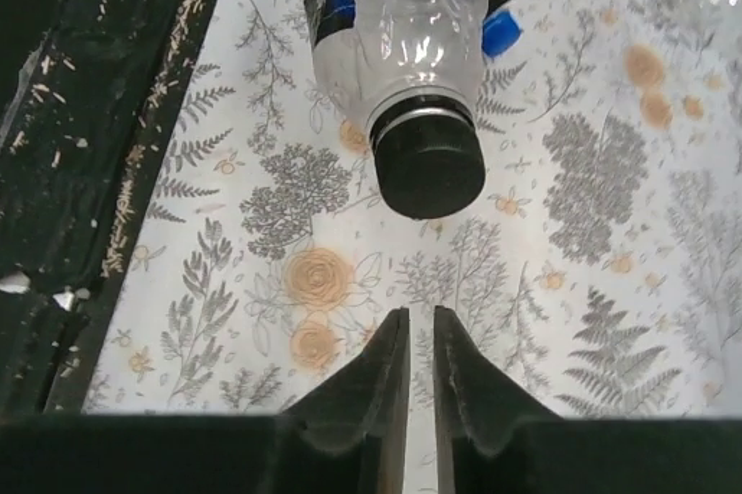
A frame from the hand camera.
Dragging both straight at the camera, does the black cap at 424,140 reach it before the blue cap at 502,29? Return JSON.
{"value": "yes"}
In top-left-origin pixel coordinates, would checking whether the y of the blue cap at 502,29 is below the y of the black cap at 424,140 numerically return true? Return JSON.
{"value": "yes"}
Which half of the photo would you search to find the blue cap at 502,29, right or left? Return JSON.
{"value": "right"}
